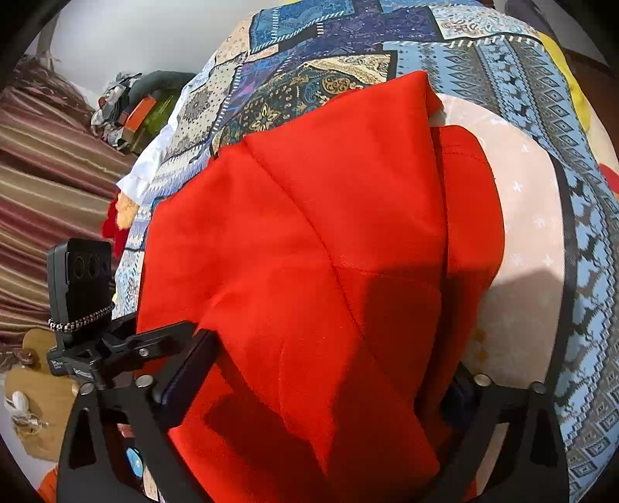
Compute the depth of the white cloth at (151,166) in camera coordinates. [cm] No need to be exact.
~53 centimeters
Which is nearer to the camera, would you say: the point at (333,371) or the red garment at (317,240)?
the point at (333,371)
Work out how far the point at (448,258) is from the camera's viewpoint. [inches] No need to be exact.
~3 inches
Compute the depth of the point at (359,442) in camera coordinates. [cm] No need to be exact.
~6 centimeters
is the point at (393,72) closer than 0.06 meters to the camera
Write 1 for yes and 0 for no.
0
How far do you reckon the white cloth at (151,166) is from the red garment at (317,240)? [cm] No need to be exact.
~69 centimeters
